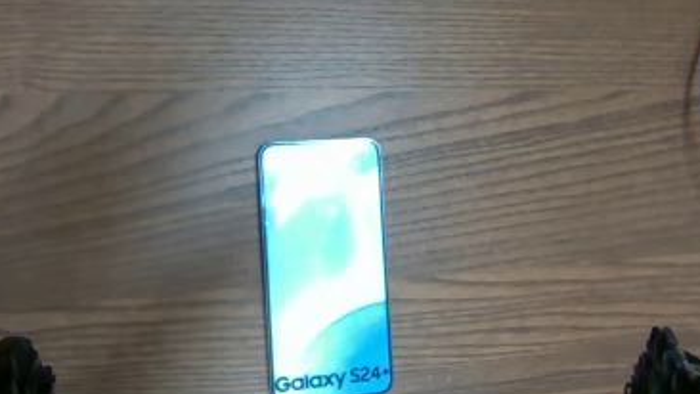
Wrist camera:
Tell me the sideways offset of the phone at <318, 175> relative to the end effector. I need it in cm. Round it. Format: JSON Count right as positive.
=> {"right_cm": -2}
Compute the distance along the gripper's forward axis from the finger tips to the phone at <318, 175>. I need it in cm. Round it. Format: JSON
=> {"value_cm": 26}
